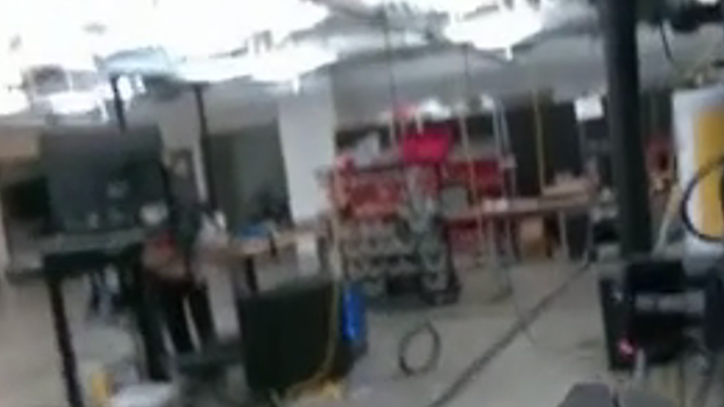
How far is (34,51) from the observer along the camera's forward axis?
5.05 meters

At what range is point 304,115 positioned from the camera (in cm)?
487.0

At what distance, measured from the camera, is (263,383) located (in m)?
3.61

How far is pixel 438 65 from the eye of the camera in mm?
4722

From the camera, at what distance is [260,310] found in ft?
11.88

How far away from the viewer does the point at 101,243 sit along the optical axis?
3.64 meters

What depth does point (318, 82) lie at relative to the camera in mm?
4846

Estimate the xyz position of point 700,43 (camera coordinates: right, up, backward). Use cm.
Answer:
(42.6, 20.4, -109.8)

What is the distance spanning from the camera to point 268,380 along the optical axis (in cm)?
362.3

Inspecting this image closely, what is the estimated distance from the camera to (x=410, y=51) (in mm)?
4745
